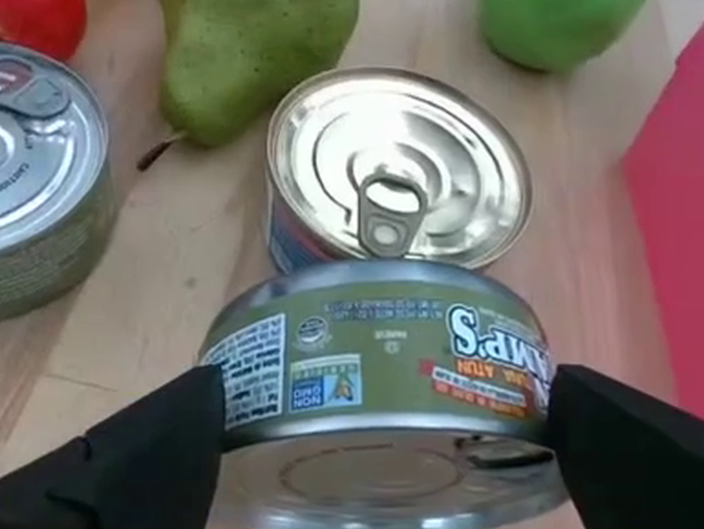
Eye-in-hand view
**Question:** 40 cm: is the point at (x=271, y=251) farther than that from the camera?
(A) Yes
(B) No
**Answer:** (B)

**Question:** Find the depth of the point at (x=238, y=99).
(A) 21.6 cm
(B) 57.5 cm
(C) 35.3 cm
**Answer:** (A)

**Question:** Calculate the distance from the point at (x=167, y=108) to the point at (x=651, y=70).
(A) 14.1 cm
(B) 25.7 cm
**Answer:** (B)

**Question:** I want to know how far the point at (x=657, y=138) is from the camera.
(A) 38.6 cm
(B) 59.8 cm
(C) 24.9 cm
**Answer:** (C)

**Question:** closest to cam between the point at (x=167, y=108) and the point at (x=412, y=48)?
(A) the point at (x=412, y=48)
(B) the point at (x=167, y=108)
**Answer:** (B)

